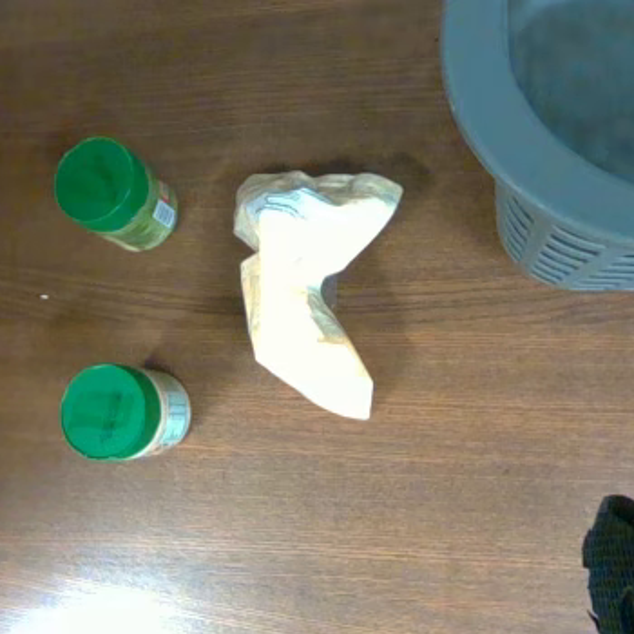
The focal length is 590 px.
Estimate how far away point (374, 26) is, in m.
0.488
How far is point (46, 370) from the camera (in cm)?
50.9
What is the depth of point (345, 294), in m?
0.459
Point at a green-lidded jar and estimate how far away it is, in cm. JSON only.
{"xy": [115, 198], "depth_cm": 42.5}
